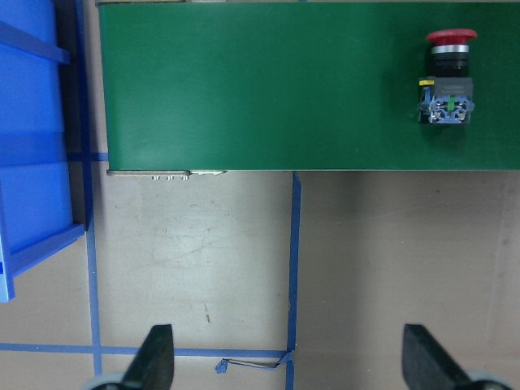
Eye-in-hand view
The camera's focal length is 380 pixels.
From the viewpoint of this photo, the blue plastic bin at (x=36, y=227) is 36 cm away.
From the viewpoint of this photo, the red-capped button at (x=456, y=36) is 32 cm away.
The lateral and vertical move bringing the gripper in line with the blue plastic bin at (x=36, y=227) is 23 cm left and 0 cm up.
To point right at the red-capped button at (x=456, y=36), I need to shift 15 cm right and 17 cm up.
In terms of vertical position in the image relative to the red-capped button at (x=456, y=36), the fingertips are further down.
